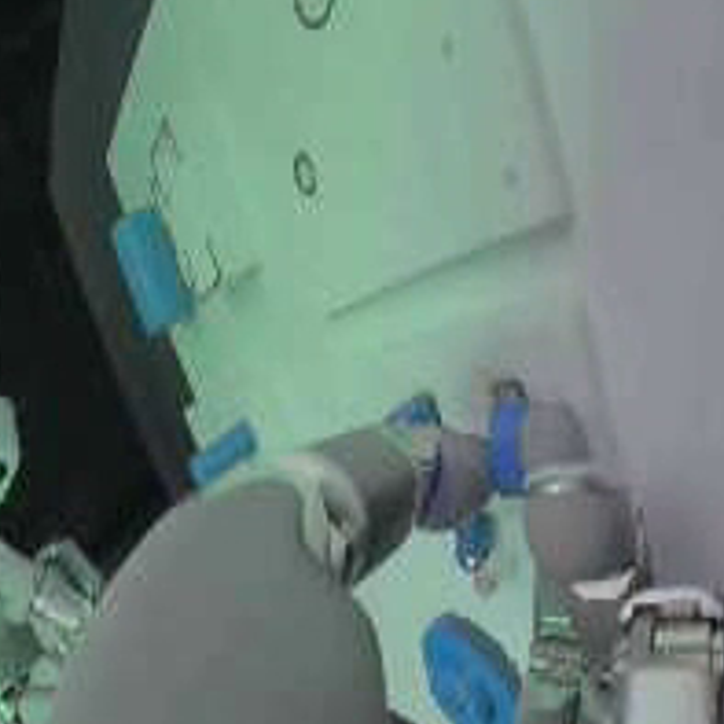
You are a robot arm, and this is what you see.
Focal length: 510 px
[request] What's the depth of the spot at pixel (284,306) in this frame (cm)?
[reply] About 23.4 centimetres.
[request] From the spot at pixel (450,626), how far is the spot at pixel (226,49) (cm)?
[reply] About 22.5 centimetres.
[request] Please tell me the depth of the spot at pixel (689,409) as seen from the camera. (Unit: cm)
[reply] About 10.7 centimetres.
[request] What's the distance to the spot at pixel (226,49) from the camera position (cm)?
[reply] About 20.4 centimetres.
